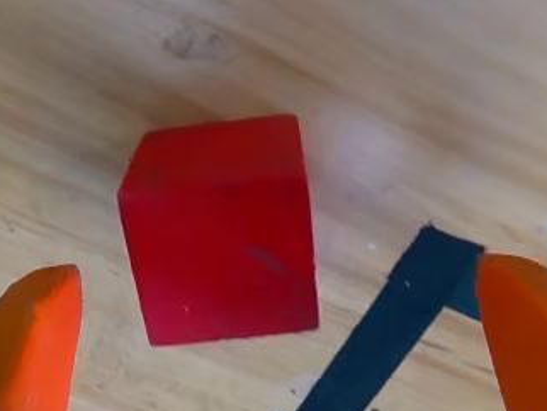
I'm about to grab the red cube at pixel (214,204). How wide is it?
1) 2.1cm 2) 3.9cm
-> 2
